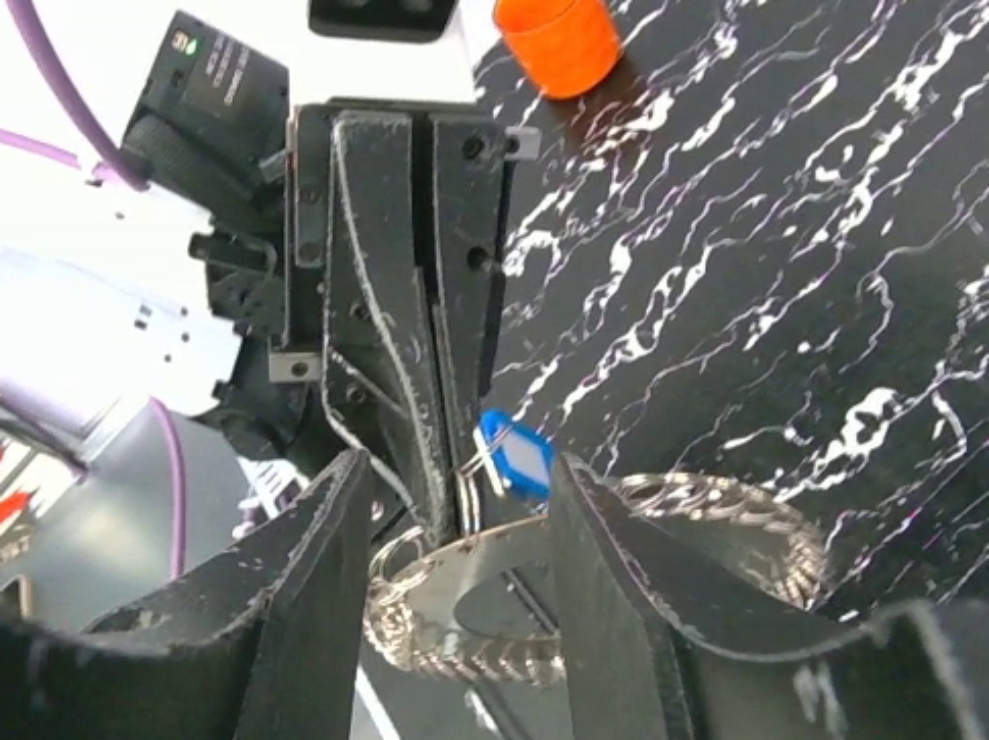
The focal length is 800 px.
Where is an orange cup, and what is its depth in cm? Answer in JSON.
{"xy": [553, 23], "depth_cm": 63.8}
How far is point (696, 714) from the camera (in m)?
0.057
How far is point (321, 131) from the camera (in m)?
0.230
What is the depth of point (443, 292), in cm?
22.9
